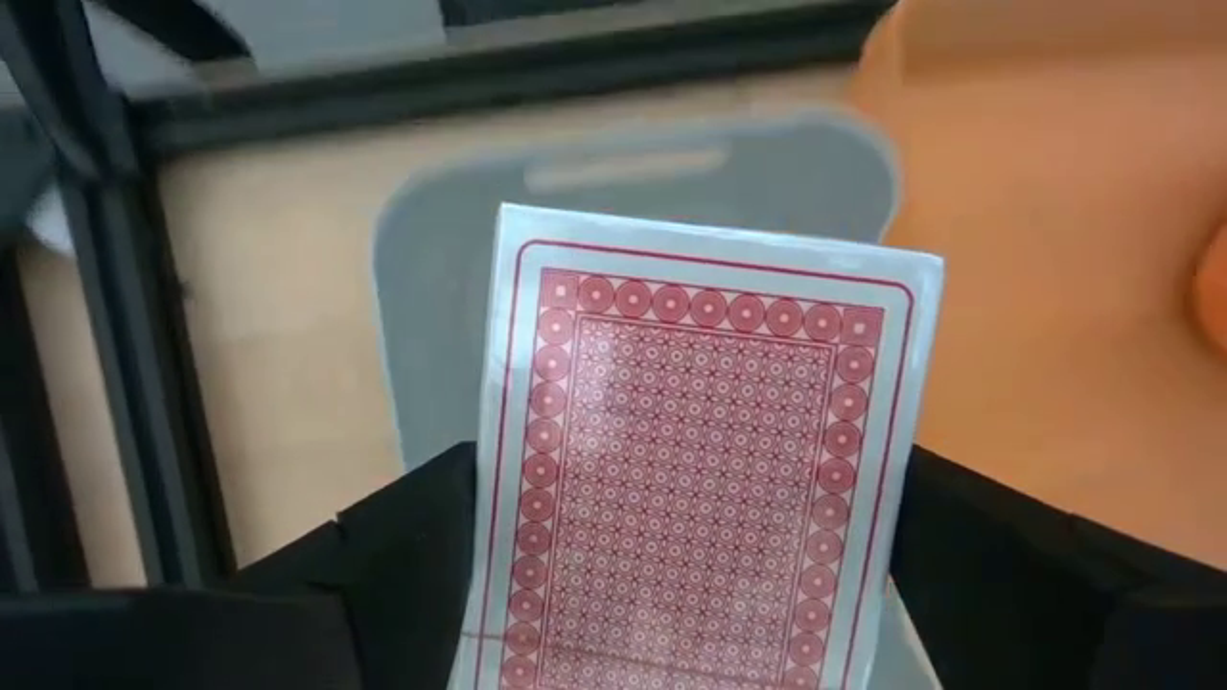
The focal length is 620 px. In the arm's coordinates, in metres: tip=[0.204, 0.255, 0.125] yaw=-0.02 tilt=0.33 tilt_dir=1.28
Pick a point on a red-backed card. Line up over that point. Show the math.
Red-backed card: pixel (710, 353)
Where the gripper would land: (675, 459)
Gap right in the picture ~ 0.002 m
Gap up in the picture ~ 0.020 m
Picture right, in the arm's axes = (cos(yaw), sin(yaw)) = (cos(-0.02), sin(-0.02)) = (1.000, -0.020)
Picture up, in the arm's axes = (-sin(yaw), cos(yaw)) = (0.020, 1.000)
Move = gap right * picture right + gap up * picture up = 0.002 * (1.000, -0.020) + 0.020 * (0.020, 1.000) = (0.002, 0.020) m
New position = tip + move = (0.204, 0.255) + (0.002, 0.020) = (0.206, 0.275) m
Length of the move = sqrt(0.002**2 + 0.020**2) = 0.02010 m
Lined up before the move (within 0.02 m)? 0.02010 >= 0.02, so no
